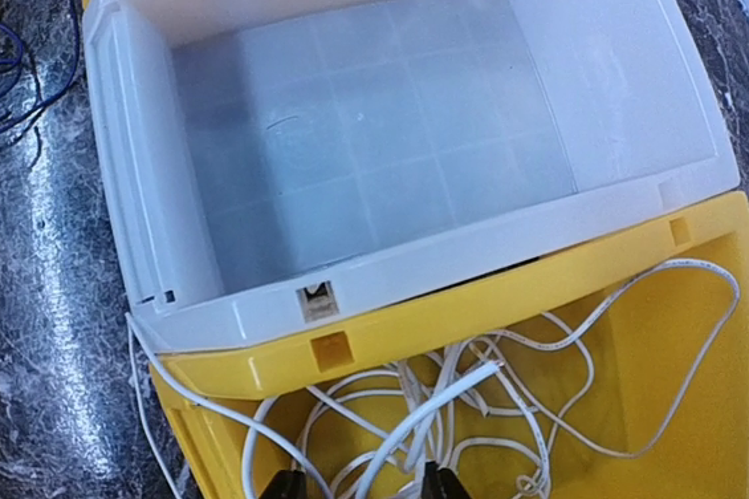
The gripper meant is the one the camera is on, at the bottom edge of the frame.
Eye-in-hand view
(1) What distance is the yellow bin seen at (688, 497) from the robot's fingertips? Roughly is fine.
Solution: 5 in
